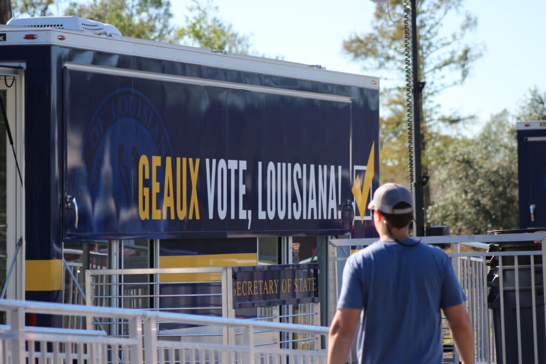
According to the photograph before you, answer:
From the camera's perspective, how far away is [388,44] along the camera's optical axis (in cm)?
6394

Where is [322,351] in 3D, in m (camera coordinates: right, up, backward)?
(0.39, -1.32, -12.98)

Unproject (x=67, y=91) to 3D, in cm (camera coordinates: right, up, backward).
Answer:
(-169, 74, -1366)

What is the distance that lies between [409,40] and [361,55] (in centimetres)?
3530

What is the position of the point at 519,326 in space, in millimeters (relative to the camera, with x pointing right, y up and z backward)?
(2029, -1196, -13742)

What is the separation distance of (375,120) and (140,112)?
5353 mm

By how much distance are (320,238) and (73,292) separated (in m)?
4.74

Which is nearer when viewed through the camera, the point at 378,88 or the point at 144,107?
the point at 144,107

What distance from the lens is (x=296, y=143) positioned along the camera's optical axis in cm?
1753

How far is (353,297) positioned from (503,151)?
61797 mm

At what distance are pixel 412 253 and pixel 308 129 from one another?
1038 centimetres

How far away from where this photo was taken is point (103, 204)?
14.0 metres

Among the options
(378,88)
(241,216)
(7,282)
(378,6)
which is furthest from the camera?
(378,6)

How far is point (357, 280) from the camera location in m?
7.45

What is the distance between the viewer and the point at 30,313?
13.2 metres

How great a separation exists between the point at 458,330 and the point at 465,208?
54390 millimetres

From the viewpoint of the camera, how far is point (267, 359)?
432 inches

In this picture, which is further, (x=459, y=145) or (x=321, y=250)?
(x=459, y=145)

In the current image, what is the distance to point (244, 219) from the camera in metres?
16.2

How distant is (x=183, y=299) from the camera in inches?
591

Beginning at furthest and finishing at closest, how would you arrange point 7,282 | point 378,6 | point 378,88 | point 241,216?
point 378,6
point 378,88
point 241,216
point 7,282

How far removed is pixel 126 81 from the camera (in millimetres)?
14586
